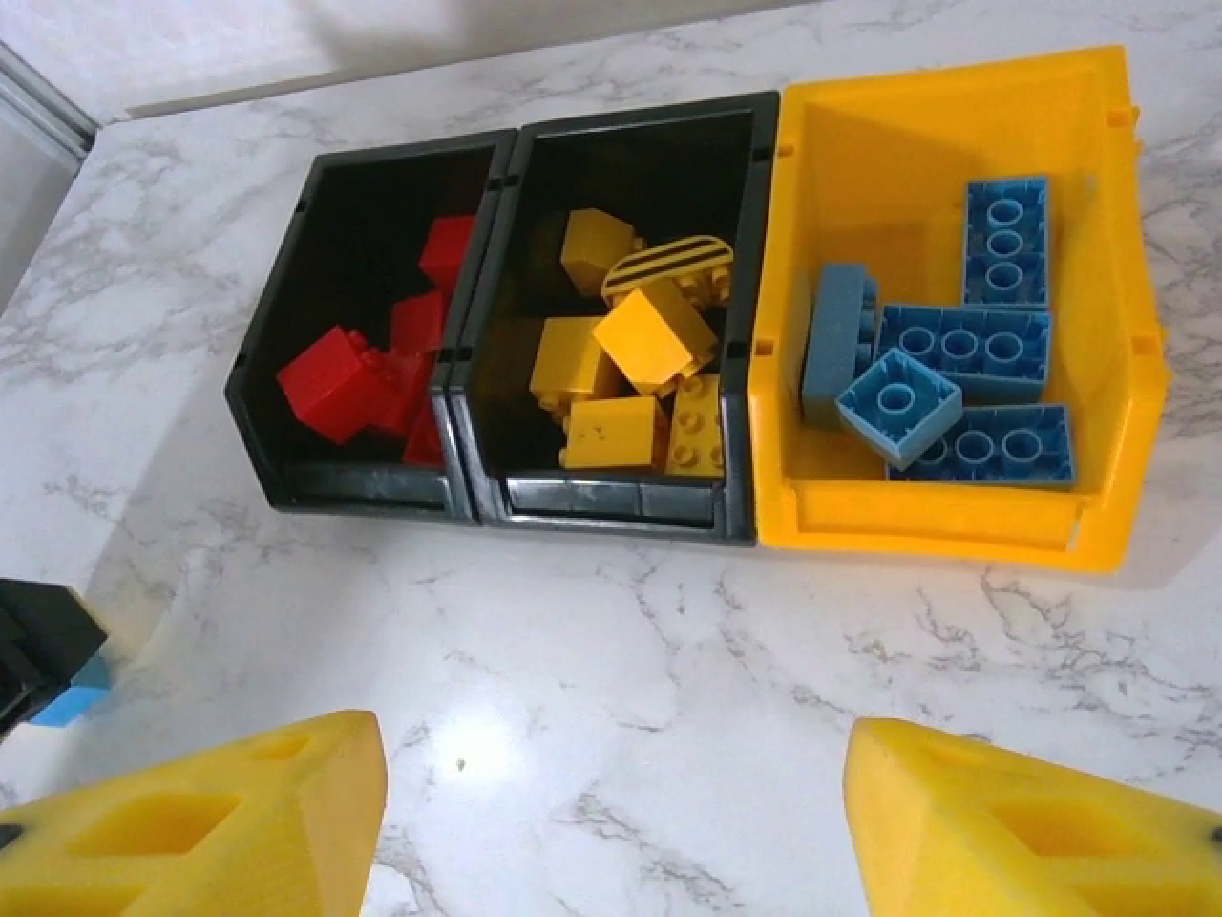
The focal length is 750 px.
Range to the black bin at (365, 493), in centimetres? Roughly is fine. 35cm
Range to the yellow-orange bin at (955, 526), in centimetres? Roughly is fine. 26cm
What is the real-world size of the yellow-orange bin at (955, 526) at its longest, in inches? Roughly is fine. 7in
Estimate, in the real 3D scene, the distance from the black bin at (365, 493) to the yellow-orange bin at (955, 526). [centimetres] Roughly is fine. 25cm
